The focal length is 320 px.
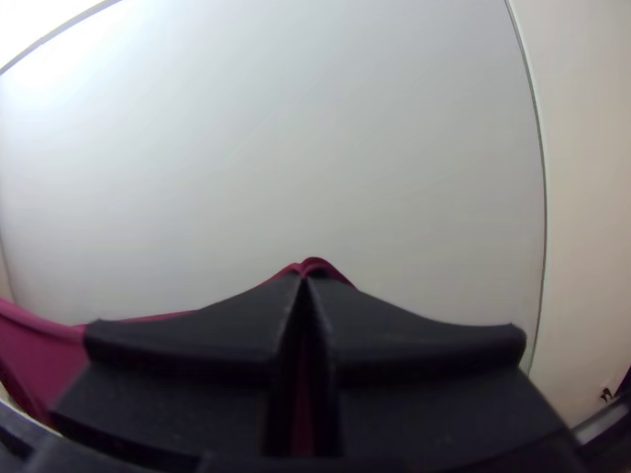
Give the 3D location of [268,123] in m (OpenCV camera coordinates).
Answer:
(-0.106, -0.252, 0.667)

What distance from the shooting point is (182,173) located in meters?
0.700

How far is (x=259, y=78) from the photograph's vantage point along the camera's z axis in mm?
645

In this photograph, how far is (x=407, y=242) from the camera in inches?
27.98

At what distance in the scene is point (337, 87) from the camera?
64.3 centimetres

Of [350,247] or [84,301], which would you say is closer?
[350,247]

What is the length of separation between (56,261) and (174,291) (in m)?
0.489

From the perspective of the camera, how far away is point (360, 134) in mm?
663

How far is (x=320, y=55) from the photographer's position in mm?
627

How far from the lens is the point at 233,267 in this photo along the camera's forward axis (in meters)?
0.741

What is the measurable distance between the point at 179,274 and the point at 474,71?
0.897 m

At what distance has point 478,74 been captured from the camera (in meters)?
0.616

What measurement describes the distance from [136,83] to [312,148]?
0.504 meters

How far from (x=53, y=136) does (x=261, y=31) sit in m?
0.730

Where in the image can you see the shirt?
(21, 335)

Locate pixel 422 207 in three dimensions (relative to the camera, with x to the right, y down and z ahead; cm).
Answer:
(24.5, -6.2, 69.2)

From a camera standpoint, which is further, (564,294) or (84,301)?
(84,301)
